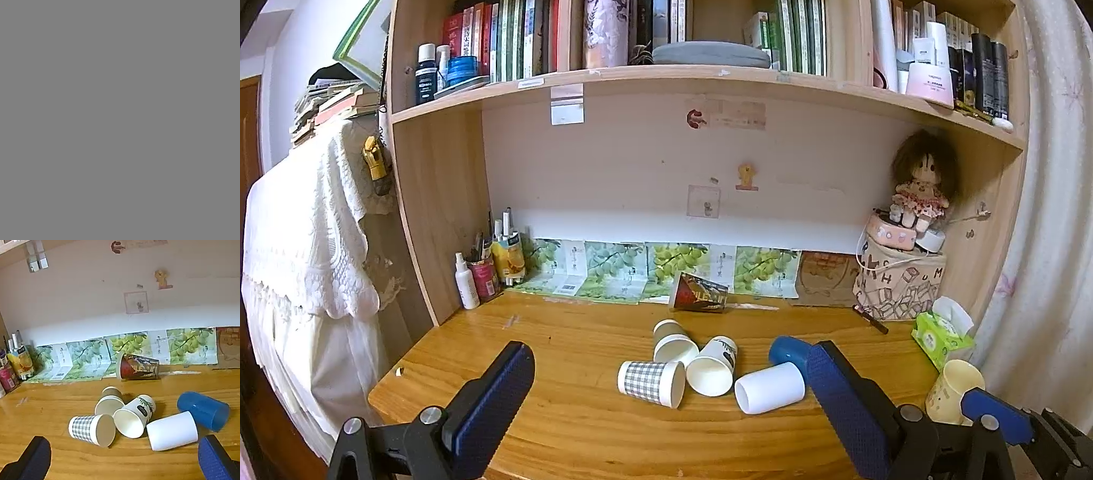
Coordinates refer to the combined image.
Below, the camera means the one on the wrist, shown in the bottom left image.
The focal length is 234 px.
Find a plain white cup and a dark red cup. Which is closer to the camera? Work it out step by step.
Plain white cup: pixel (172, 431), depth ≈ 41.6 cm
Dark red cup: pixel (138, 366), depth ≈ 64.4 cm
Comparison: 41.6 < 64.4
Closer to the camera: plain white cup
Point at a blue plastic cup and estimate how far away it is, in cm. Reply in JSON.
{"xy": [203, 411], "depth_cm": 43.3}
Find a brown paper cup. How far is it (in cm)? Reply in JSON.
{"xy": [109, 399], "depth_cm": 51.7}
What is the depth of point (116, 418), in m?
0.49
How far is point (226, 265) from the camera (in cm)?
55.6
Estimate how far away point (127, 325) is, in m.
0.73
